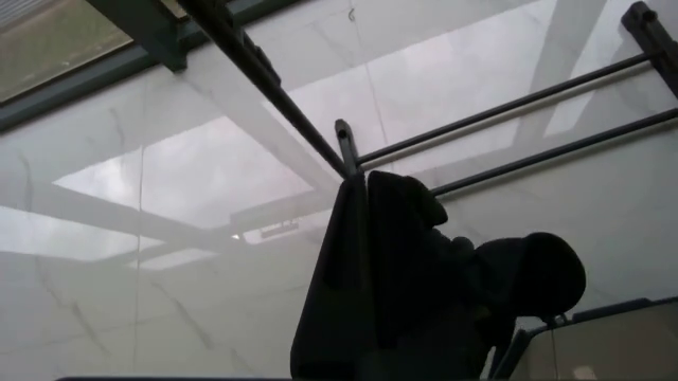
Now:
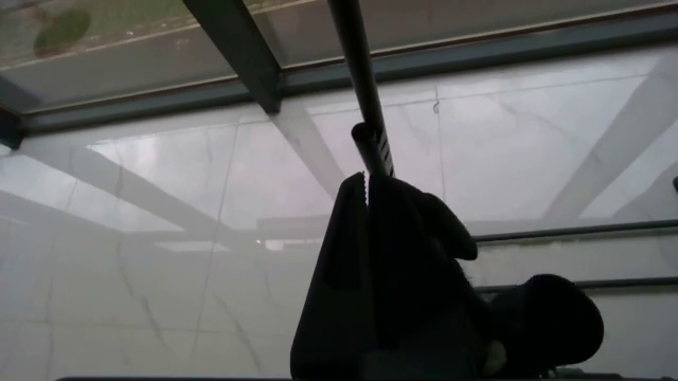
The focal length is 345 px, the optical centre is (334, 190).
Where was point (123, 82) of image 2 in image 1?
[5, 76]
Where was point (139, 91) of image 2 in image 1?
[30, 86]
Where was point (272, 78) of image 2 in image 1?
[170, 32]
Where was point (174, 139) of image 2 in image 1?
[79, 129]
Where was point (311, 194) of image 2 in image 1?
[235, 144]
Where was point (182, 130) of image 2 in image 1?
[87, 117]
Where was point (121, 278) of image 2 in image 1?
[41, 296]
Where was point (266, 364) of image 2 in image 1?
[216, 348]
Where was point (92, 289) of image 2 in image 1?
[10, 317]
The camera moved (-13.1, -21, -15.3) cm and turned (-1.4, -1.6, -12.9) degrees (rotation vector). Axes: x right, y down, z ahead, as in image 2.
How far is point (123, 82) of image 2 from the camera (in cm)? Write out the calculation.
Same point in image 1: (5, 76)
Lens distortion: small
Without the rotation = (5, 76) rotated by (1.4, 1.6, 12.9) degrees = (53, 1)
Disparity in y = 1 - 82 = -81 px
Pixels from centre = 1 - 190 = -189 px
Depth = (focal length * move down - pixels from centre * move ahead) / disparity = (345 * (-21) - (-189) * (-15.3)) / (-81) = (-7245 - 2891.7) / (-81) = -10136.7 / (-81) = 125.1 cm
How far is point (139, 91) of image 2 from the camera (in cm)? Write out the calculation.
Same point in image 1: (30, 86)
Lens distortion: small
Without the rotation = (30, 86) rotated by (1.4, 1.6, 12.9) degrees = (75, 16)
Disparity in y = 16 - 91 = -75 px
Pixels from centre = 16 - 190 = -174 px
Depth = (focal length * move down - pixels from centre * move ahead) / disparity = (345 * (-21) - (-174) * (-15.3)) / (-75) = (-7245 - 2662.2) / (-75) = -9907.2 / (-75) = 132.1 cm
